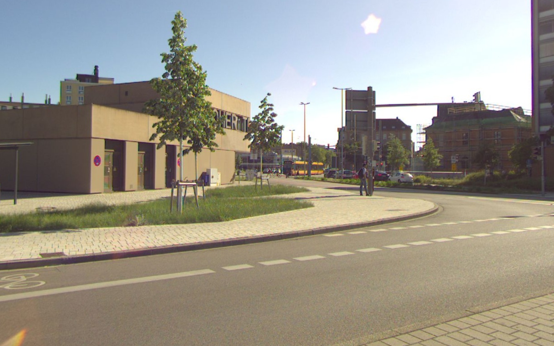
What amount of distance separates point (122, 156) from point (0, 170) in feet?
23.8

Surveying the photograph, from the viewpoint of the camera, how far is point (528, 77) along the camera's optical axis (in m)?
77.9

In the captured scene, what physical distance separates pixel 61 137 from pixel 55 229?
14929 mm

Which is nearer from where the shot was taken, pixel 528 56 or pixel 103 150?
pixel 103 150

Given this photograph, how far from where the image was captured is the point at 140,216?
11495 millimetres

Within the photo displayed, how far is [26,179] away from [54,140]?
296 centimetres

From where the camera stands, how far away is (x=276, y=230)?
978 cm

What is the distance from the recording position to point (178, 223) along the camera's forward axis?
427 inches

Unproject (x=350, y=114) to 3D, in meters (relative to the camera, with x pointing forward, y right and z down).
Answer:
(26.94, 4.28, -3.35)

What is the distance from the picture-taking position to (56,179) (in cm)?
2299

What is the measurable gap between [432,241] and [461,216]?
17.7 feet

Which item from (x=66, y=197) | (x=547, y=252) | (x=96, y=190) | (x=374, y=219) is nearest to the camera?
(x=547, y=252)

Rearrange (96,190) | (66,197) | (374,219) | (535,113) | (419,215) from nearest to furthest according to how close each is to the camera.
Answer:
(374,219), (419,215), (66,197), (96,190), (535,113)

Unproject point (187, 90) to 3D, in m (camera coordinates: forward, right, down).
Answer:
(13.52, -2.78, -2.48)

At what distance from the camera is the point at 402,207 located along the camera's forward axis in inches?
604

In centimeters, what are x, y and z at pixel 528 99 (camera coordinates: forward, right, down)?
(7799, 4135, -1184)

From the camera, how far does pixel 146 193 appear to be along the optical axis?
22.4 meters

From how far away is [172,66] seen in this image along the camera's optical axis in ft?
42.5

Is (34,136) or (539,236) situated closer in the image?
(539,236)

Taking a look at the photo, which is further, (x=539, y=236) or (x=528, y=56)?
(x=528, y=56)

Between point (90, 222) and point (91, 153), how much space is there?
12.2 meters

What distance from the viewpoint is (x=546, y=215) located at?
14196mm

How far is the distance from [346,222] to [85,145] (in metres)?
16.2
